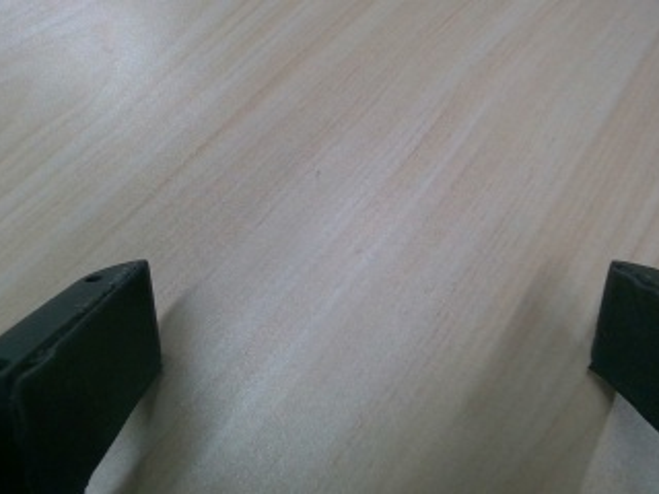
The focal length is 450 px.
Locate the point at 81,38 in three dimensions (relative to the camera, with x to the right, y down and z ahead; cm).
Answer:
(-8.1, -6.8, 14.4)

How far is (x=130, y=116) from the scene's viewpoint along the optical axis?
5.12 inches

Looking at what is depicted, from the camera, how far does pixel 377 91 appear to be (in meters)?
0.133

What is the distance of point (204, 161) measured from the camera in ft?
0.402

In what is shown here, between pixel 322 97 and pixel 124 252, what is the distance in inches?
2.76

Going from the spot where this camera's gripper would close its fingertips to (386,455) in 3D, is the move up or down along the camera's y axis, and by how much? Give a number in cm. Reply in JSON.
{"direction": "down", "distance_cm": 3.5}

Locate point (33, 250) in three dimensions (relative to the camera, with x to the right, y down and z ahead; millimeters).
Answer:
(-74, 1, 111)

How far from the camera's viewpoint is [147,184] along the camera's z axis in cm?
12.0

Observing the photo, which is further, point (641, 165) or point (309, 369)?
point (641, 165)

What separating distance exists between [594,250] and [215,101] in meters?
0.111

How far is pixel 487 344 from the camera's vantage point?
100 mm

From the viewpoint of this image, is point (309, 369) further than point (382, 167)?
No

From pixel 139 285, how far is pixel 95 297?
1.0 centimetres

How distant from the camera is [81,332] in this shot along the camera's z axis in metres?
0.064

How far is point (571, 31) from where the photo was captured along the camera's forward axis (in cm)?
14.3

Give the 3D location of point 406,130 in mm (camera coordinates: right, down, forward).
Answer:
(22, -33, 127)

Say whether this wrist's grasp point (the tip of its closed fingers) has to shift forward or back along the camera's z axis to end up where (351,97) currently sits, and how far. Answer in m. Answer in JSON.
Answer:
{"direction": "forward", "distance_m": 0.019}

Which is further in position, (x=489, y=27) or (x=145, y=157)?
(x=489, y=27)

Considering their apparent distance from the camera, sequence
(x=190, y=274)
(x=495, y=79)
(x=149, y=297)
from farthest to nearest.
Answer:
(x=495, y=79) > (x=190, y=274) > (x=149, y=297)

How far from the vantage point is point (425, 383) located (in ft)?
0.316

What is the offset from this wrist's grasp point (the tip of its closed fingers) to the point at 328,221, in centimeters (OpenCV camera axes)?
(-1.0, -1.4, 0.1)

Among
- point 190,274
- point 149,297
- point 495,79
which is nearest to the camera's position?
point 149,297

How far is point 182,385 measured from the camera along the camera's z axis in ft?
0.317

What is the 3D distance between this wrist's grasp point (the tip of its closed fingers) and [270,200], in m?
0.032

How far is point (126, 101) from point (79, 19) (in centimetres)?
4.3

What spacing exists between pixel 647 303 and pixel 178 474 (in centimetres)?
9.1

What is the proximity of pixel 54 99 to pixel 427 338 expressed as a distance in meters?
0.127
